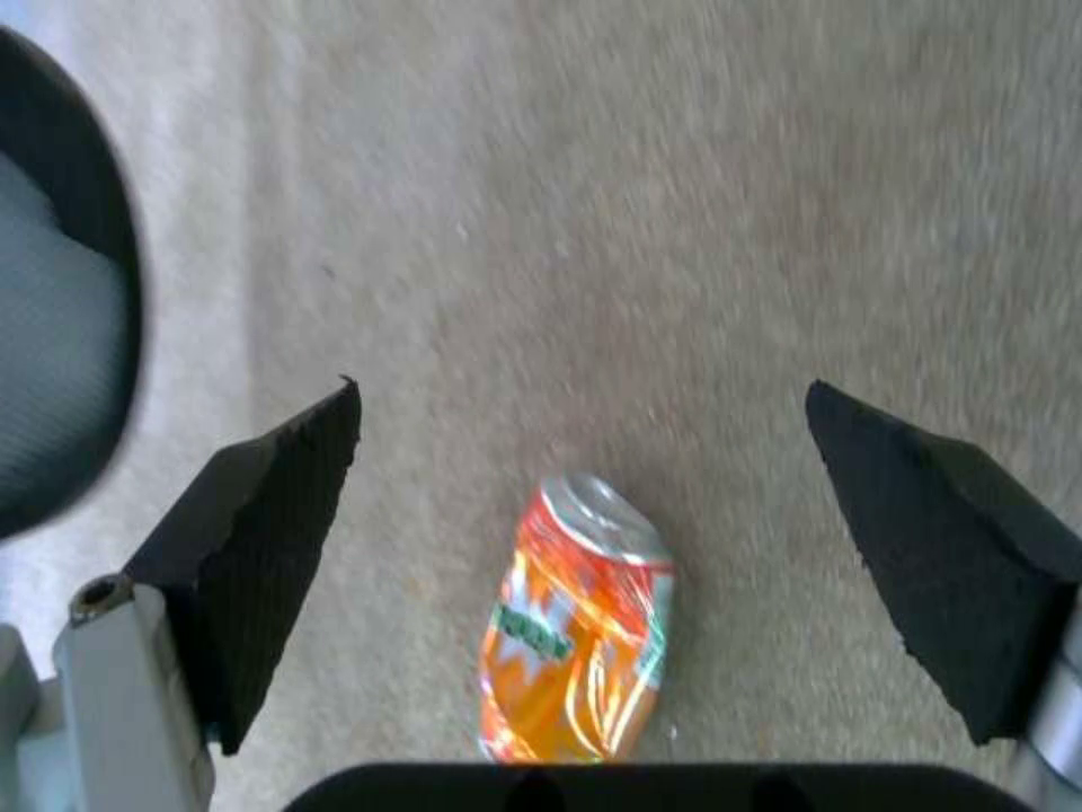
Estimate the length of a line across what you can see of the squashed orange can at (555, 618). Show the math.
Physical size ≈ 7.1 cm
Opposite edges: (493, 611), (665, 632)
Size in the image = √((665 - 493)² + (632 - 611)²) = 173 px
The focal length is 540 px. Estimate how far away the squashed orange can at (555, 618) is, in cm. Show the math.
Distance from the camera = focal length · physical size / size in the image = 540 · 7.1 / 173 = 22.2 cm
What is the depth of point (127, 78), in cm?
49.7
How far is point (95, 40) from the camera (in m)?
0.534
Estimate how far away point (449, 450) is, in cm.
29.8
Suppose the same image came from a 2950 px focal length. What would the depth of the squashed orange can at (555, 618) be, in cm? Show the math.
Distance from the camera = focal length · physical size / size in the image = 2950 · 7.1 / 173 = 121.1 cm
